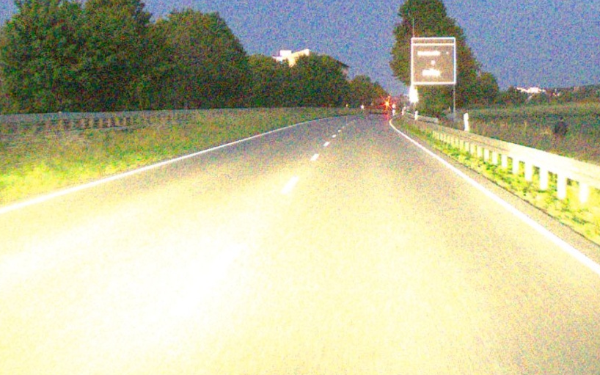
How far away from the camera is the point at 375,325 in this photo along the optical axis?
828cm

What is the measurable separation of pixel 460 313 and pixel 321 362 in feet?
6.17

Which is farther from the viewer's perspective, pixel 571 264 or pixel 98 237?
pixel 98 237

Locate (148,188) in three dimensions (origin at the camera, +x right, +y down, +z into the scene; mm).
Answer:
(-2609, 15, 20838)

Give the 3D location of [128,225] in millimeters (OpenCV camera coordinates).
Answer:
(-2091, 440, 14800)

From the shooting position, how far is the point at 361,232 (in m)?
14.2

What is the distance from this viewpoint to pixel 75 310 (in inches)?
352

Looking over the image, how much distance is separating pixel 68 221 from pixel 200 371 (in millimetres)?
8748

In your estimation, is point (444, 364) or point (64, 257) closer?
point (444, 364)

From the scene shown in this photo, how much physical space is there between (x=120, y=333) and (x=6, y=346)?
2.68 feet

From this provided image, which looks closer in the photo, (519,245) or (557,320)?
(557,320)

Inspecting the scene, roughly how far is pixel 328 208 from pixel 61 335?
9625 mm

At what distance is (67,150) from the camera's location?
2618 cm

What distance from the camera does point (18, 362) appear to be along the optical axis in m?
7.20

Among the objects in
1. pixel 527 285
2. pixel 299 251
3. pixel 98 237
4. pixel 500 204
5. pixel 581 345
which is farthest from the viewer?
pixel 500 204

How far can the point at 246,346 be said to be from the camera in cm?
765

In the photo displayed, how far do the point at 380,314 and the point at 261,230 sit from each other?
5.86 metres

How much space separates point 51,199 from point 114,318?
10.2 meters

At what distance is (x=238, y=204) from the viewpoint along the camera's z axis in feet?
58.4

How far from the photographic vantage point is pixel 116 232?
551 inches

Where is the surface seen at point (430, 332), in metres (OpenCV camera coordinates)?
(0.89, 0.94, 8.11)

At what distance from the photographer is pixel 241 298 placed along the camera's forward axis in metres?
9.47

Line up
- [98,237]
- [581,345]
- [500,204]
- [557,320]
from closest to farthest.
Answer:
[581,345] < [557,320] < [98,237] < [500,204]
